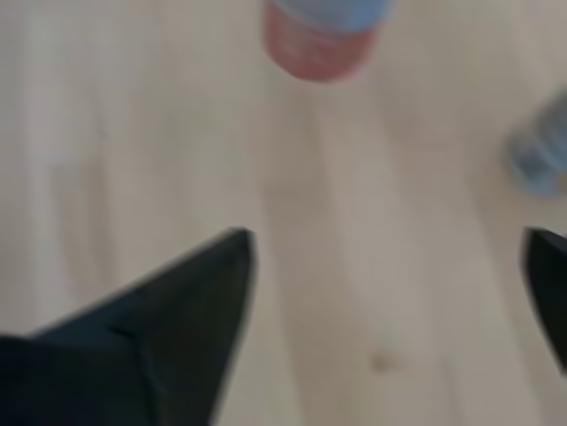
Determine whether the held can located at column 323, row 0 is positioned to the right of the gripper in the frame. No.
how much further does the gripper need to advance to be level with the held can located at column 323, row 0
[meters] 0.114 m.
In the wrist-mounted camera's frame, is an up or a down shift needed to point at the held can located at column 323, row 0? Up.
